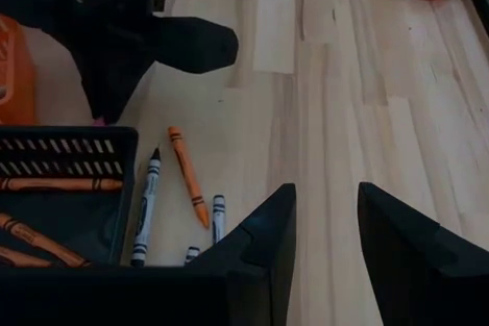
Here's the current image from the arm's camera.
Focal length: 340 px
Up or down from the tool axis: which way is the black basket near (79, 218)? In the gripper's frame, the vertical direction toward the black basket near (79, 218) is down.
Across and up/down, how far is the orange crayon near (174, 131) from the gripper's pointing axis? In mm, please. Move the gripper 112 mm to the left and 37 mm down.
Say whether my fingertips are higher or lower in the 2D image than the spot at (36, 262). The fingertips are higher in the 2D image.
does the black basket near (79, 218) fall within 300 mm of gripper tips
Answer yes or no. Yes.
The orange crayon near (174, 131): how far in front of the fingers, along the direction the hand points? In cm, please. Approx. 17 cm.
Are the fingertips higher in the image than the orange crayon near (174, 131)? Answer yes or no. No.
